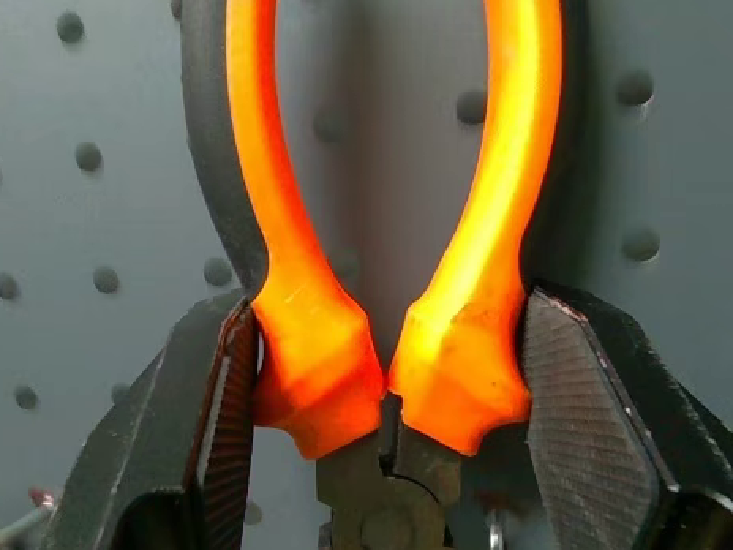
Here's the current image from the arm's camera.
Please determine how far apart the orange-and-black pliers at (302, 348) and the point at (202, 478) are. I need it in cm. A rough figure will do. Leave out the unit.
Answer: 3
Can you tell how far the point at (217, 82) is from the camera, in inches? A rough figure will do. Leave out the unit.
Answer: 3
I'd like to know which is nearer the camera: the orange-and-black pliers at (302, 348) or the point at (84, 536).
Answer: point at (84, 536)
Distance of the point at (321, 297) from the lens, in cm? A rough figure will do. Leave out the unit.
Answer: 9
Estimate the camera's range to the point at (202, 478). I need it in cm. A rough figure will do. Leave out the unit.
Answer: 6
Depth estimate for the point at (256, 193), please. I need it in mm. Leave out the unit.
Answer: 81
